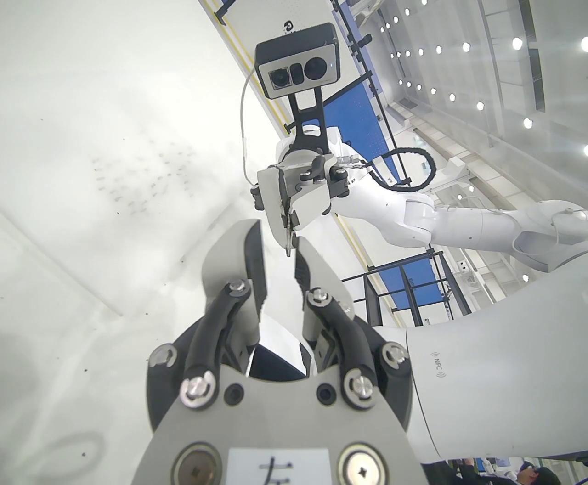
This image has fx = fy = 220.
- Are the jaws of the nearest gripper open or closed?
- The jaws are open, with a gap between their tips.
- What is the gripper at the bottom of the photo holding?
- Nothing.
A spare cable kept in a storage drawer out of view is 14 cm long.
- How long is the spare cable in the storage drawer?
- The spare cable is 14 cm long.
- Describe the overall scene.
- The view looks past a wrist-mounted gripper toward another white robot arm that has its own gripper and a camera mounted on it. To the left is a large pale surface with some faint marks. On the right is a big indoor space with rows of ceiling lights, dark metal frames and blue panels.
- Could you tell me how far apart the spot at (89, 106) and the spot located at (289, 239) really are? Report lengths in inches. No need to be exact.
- About 9 inches
